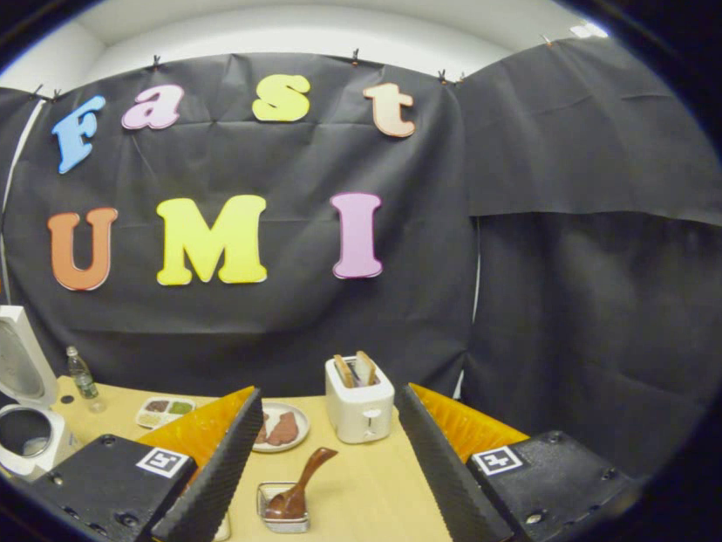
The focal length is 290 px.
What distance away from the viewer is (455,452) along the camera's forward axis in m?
0.075

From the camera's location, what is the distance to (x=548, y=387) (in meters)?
0.644

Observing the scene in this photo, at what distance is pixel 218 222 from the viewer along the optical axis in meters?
0.779

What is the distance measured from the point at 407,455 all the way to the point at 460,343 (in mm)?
608

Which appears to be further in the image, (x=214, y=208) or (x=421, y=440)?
(x=214, y=208)

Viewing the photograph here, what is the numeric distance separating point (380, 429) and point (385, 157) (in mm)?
962

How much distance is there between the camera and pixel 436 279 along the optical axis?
3.218 feet

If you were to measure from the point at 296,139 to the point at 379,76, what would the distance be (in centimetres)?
57.2

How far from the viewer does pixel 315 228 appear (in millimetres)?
872

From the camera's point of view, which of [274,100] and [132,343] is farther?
[274,100]

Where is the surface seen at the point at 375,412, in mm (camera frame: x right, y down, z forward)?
(38, 324, 506)

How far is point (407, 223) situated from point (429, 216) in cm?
9.3

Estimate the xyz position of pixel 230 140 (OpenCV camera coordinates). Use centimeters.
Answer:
(-41.8, -50.8, 77.2)

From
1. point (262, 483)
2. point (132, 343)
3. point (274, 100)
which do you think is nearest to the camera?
point (262, 483)

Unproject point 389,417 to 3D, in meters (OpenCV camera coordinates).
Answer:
(0.073, 0.360, 0.536)

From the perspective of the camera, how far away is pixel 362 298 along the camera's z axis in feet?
2.991

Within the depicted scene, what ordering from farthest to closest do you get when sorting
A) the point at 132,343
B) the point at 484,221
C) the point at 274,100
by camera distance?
the point at 484,221
the point at 274,100
the point at 132,343

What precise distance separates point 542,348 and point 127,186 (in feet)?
4.751

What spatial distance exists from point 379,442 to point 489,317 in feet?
2.075

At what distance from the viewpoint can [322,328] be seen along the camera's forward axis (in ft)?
2.865

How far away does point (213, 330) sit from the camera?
0.764 metres

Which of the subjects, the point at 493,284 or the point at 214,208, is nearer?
the point at 214,208

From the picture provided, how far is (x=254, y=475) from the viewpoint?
0.386m
